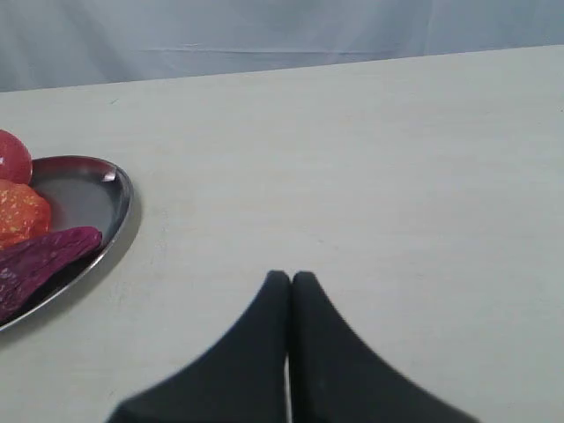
Prompt: Pixel (508, 38) nearer to the lens than pixel (509, 357)? Return a boolean.
Response: False

Prompt: What's the depth of pixel (508, 278) in this frame? A rough figure will do. Reply in plain English.
Response: The scene depth at pixel (508, 278) is 314 mm.

Prompt: depth from camera for pixel (464, 74)
A rough figure will do. Reply in plain English.
Response: Looking through the camera, pixel (464, 74) is about 569 mm away.

Prompt: Find the depth of pixel (246, 335). A rough figure will do. Reply in plain English.
Response: The range from the camera to pixel (246, 335) is 81 mm.

